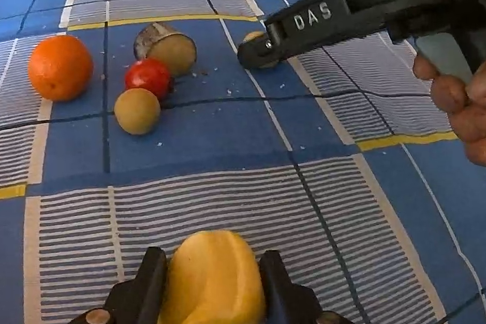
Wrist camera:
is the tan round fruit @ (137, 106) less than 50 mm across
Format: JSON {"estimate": true}
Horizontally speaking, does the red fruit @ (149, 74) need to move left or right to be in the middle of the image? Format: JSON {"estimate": "right"}
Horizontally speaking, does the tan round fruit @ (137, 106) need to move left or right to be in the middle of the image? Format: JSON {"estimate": "right"}
